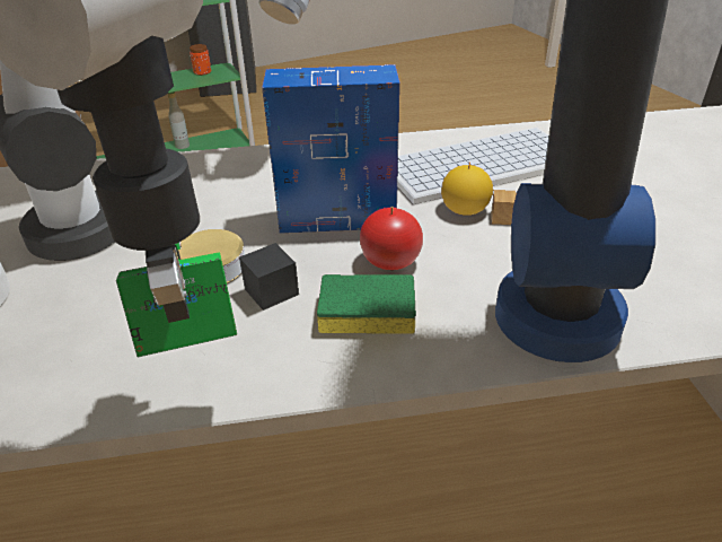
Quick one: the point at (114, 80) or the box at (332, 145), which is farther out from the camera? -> the box at (332, 145)
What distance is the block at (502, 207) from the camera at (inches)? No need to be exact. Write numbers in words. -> thirty-three inches
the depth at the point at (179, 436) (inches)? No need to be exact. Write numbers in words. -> twenty-three inches
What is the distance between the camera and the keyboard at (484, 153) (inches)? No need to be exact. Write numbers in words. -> thirty-nine inches
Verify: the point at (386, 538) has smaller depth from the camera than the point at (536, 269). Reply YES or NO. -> NO
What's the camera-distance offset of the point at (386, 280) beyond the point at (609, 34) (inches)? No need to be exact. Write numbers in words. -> eight inches
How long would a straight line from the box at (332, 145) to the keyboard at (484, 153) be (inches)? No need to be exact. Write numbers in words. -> thirteen inches
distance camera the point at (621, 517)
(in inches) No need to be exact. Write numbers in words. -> forty-nine inches
